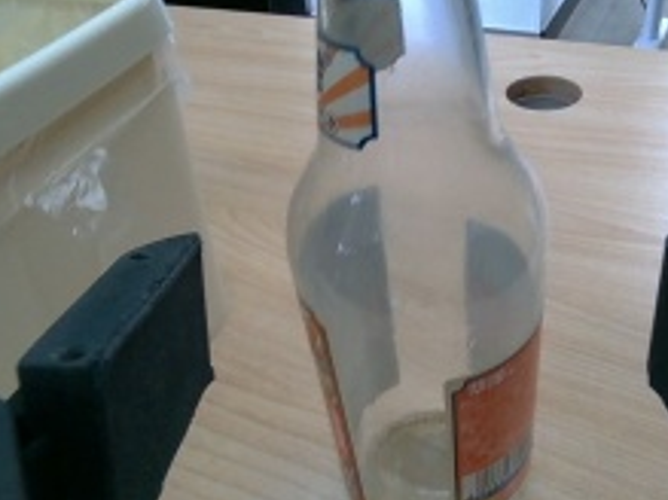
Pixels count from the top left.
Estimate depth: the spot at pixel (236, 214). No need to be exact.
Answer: Around 38 centimeters
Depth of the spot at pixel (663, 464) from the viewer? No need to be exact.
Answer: Around 22 centimeters
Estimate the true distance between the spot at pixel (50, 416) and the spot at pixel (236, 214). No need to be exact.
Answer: Around 31 centimeters
